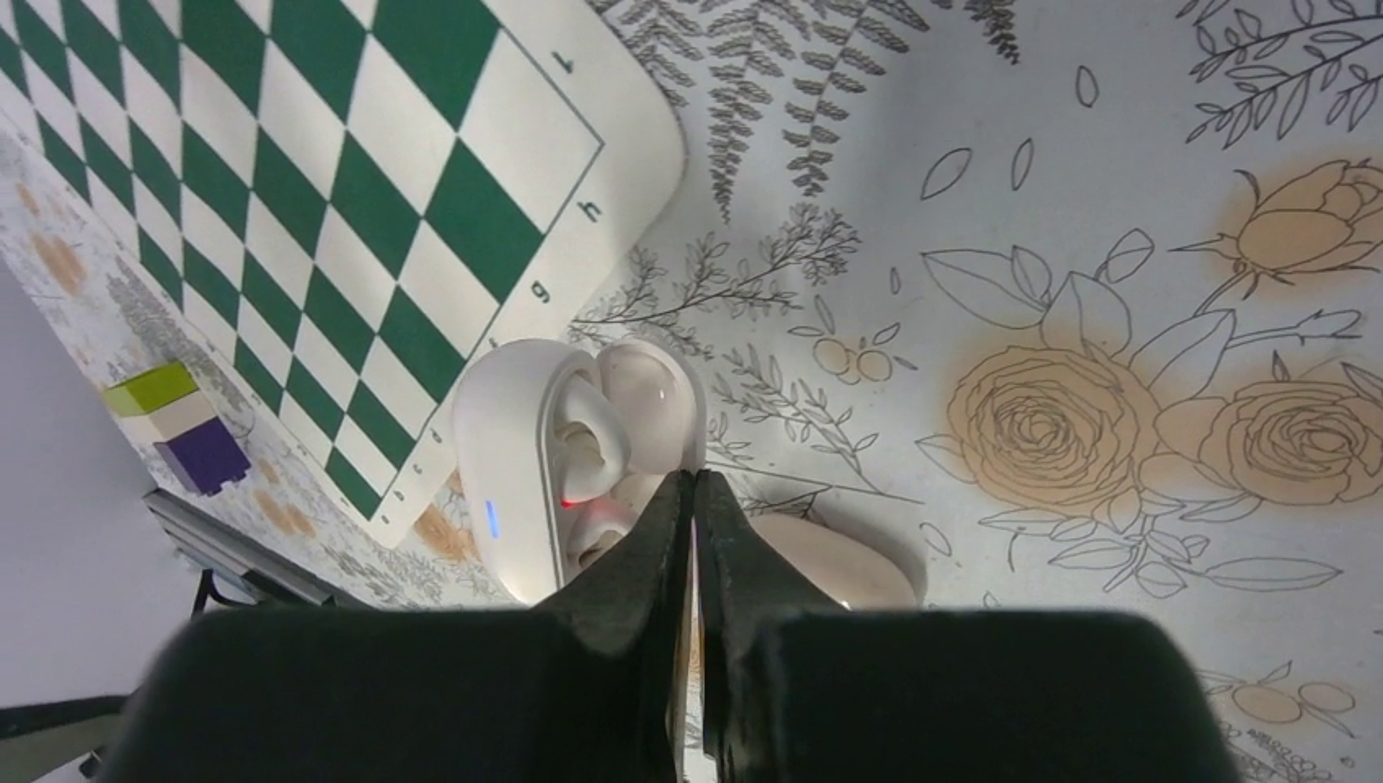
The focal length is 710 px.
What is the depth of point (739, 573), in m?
0.09
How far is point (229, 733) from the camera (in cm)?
3.0
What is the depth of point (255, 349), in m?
0.35
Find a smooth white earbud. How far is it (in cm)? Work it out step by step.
Position in the image: (587, 424)
Endpoints: (588, 383), (596, 497)
Span in the image = √((596 - 588)² + (497 - 383)²) = 114 px
True span ≈ 2.2 cm
Distance from the camera = focal length × true span / span in the image = 710 × 2.2 / 114 = 13.7 cm
